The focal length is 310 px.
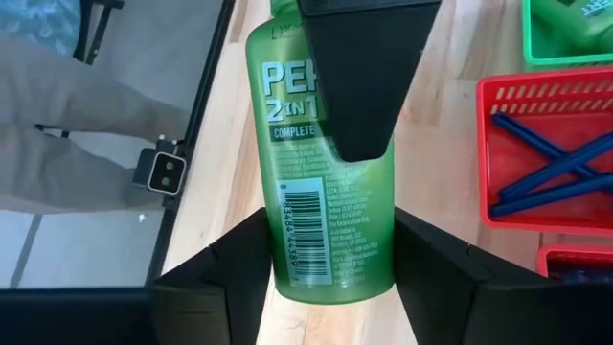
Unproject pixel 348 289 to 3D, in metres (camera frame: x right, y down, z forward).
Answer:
(0.012, 0.034, 0.090)

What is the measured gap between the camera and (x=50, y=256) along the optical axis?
1.420 metres

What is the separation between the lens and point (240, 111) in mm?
376

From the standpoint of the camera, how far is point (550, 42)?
25.5cm

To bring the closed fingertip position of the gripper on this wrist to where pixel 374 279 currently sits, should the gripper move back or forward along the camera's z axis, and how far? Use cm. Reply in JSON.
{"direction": "back", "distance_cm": 1.8}

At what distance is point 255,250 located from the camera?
0.264 ft

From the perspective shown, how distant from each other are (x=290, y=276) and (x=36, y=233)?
1.910 meters

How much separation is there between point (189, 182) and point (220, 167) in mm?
46

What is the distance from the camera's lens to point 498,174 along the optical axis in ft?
0.873

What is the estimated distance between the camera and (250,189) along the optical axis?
1.144ft

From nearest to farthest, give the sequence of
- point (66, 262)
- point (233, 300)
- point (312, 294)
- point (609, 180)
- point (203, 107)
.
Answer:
point (233, 300) → point (312, 294) → point (609, 180) → point (203, 107) → point (66, 262)

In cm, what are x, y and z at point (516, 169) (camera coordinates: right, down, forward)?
(18.0, -0.2, 26.2)

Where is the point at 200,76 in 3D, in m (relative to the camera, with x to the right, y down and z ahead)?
(-0.136, -0.124, 0.408)

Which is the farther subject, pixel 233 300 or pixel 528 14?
pixel 528 14

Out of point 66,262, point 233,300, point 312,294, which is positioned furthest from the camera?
point 66,262

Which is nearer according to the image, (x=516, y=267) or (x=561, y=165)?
(x=516, y=267)

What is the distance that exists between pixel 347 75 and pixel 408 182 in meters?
0.242

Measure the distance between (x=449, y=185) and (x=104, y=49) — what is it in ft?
6.621

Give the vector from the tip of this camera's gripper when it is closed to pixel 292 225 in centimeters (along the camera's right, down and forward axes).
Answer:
(-1.4, -0.3, -2.0)

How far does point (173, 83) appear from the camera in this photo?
4.815 feet

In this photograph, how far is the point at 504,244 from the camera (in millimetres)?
257

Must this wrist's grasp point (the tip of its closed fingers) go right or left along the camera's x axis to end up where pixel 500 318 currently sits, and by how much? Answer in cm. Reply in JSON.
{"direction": "right", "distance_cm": 2.7}

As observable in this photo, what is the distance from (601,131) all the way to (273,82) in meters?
0.297

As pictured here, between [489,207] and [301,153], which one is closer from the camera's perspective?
[301,153]

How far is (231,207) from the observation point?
35.2 cm

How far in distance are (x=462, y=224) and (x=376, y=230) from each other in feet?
0.709

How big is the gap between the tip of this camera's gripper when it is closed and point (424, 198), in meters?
0.202
